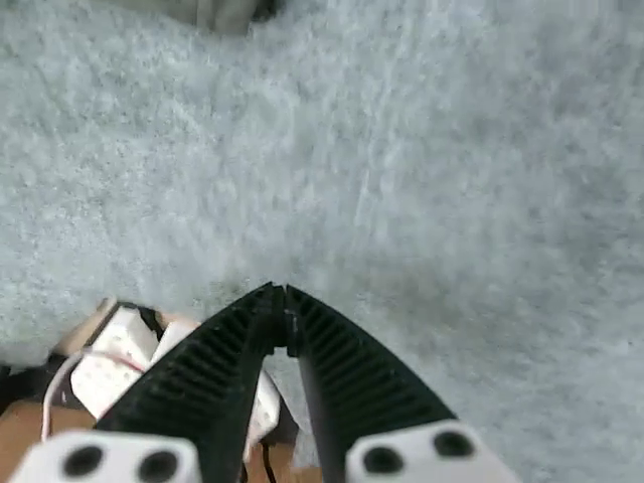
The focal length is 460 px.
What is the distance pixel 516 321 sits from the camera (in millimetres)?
213

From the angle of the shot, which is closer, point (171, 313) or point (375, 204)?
point (375, 204)

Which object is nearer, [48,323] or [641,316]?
[641,316]

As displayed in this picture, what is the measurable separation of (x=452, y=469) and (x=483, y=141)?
5.35 inches

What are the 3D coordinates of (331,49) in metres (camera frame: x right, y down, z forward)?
(0.006, -0.069, 0.169)

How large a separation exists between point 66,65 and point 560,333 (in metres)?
0.240

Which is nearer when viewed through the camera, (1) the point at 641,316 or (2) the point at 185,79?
(2) the point at 185,79

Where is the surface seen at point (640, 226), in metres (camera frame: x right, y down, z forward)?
(0.131, -0.004, 0.185)

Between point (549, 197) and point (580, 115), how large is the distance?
33 millimetres

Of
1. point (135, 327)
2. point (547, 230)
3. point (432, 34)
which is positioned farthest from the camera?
point (135, 327)

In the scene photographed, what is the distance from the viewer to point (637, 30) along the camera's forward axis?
0.151 metres

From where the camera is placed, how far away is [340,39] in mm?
167

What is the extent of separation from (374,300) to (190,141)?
0.109 metres

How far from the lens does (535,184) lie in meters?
0.184

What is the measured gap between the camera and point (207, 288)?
0.222m

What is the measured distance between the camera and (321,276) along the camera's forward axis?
214 mm

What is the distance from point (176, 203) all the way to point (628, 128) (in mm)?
180

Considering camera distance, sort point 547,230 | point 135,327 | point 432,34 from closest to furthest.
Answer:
point 432,34, point 547,230, point 135,327

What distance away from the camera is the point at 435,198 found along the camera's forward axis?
0.630ft

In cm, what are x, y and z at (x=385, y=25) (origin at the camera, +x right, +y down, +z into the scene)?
(2.5, -7.5, 16.3)

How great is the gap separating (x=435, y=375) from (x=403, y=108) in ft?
0.447

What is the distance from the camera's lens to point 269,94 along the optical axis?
179 millimetres

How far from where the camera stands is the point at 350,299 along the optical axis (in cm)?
21.8
